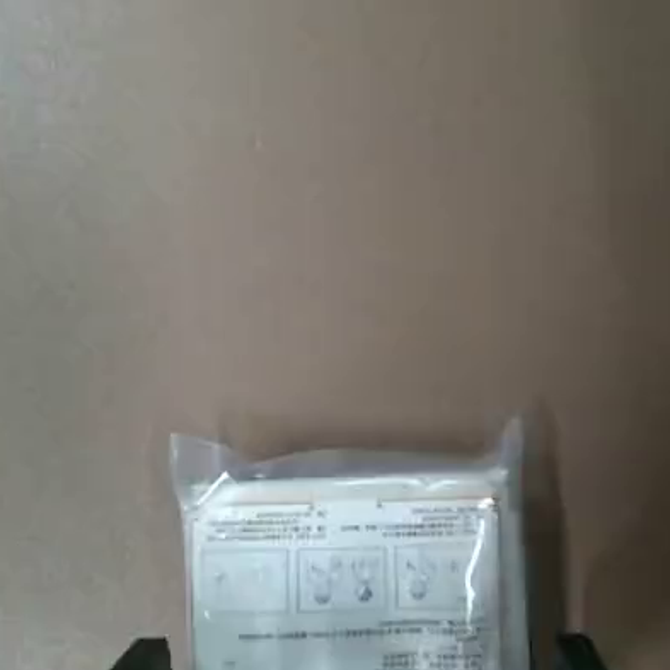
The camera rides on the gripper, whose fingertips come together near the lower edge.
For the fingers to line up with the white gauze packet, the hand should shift 0.003 metres left.
